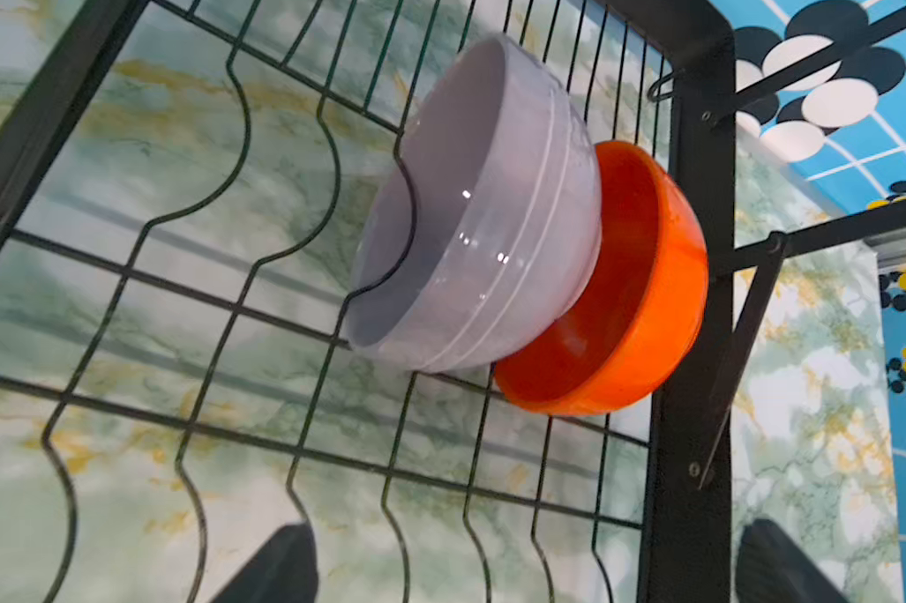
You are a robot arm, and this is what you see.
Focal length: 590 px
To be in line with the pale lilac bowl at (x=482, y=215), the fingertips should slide 0.9 centimetres to the left.
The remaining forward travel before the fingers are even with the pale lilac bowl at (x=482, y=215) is 8.6 centimetres.
